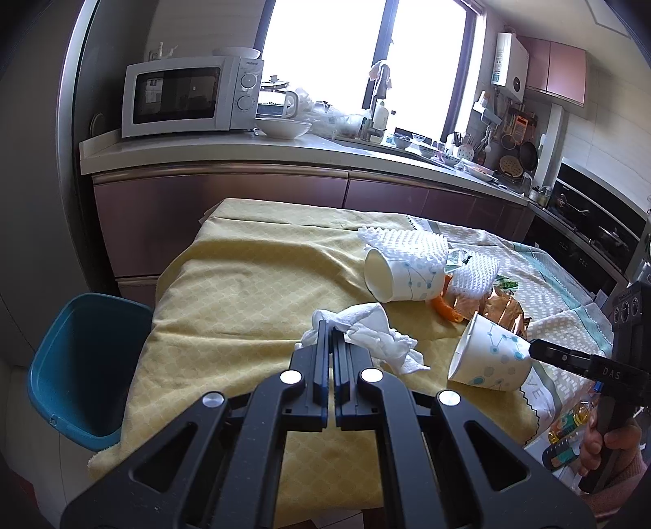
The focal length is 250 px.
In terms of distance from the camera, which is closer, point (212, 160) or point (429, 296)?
point (429, 296)

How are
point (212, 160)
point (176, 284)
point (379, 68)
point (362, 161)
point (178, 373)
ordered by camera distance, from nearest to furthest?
1. point (178, 373)
2. point (176, 284)
3. point (212, 160)
4. point (362, 161)
5. point (379, 68)

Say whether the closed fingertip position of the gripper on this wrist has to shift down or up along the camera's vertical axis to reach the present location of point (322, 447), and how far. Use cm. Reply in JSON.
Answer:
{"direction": "down", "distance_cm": 8.8}

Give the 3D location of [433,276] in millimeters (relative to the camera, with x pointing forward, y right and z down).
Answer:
(259, 116, 14)

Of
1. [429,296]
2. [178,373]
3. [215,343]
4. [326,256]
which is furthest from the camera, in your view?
[326,256]

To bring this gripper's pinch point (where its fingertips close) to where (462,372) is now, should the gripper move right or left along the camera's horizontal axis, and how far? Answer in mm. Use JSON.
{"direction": "right", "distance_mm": 117}

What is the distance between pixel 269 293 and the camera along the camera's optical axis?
0.821 ft

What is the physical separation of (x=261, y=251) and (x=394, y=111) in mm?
1260

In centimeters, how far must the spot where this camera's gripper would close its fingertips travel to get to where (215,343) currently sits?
10.9

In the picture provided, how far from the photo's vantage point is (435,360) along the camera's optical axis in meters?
0.214

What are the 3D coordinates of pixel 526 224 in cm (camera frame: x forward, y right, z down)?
(124.0, 128.8, -25.7)

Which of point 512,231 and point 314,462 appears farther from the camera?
point 512,231

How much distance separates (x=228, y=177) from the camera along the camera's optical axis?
54.5cm

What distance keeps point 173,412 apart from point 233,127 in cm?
75.8

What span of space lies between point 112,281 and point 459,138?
1.980 meters

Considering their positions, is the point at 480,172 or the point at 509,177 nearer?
the point at 480,172

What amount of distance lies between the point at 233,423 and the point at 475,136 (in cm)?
195.9

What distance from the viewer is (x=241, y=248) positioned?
0.948ft

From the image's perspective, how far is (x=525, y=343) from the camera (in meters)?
0.182

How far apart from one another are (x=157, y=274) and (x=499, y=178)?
81.27 inches

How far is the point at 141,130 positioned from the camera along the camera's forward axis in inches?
20.20

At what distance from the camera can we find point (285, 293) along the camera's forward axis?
25.5 cm

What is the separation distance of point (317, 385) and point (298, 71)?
1.337m

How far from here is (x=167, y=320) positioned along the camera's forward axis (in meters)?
0.186

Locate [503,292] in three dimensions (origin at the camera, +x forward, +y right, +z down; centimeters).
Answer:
(27.6, 23.6, 3.9)

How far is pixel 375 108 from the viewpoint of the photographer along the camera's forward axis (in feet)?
3.458

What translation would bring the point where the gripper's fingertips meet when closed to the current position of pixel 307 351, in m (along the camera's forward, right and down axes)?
(-0.035, -0.008, 0.000)
